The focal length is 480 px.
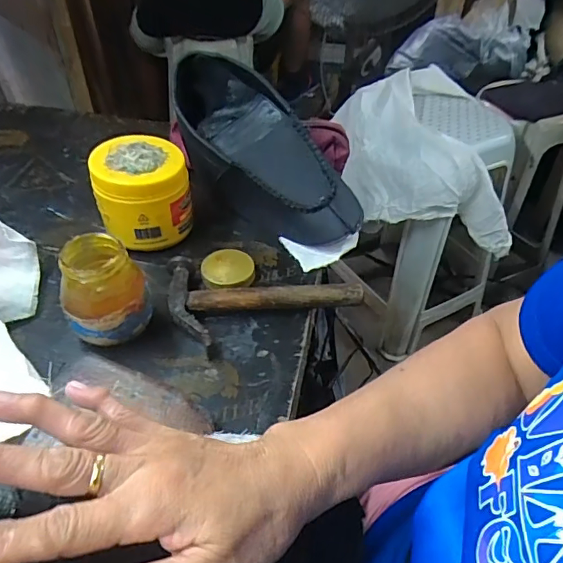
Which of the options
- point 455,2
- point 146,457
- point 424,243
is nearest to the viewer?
point 146,457

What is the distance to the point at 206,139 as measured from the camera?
55.1 centimetres

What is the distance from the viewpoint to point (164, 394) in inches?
15.00

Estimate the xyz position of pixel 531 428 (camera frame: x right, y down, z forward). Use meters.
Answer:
(0.116, 0.069, 0.220)

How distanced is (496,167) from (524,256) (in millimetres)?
616

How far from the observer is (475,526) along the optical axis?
0.733 ft

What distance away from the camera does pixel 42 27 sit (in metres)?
1.336

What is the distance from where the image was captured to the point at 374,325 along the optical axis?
4.470 ft

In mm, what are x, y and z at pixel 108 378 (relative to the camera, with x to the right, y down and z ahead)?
(-140, 79, 393)

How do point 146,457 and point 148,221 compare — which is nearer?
point 146,457

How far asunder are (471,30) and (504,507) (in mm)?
1538

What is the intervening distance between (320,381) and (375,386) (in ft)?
1.671

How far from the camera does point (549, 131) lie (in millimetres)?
1157

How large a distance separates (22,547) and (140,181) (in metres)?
0.342

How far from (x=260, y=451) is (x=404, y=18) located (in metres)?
1.147

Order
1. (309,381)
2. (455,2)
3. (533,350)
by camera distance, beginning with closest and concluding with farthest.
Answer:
(533,350), (309,381), (455,2)

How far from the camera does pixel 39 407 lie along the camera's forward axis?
0.238 meters

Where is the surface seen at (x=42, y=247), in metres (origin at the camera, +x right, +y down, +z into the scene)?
(-0.258, -0.036, 0.533)

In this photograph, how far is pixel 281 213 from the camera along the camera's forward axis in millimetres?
535

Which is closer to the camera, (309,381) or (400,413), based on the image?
(400,413)

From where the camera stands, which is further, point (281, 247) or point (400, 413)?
point (281, 247)

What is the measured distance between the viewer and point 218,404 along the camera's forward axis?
0.396 metres

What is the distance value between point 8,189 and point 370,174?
703 mm
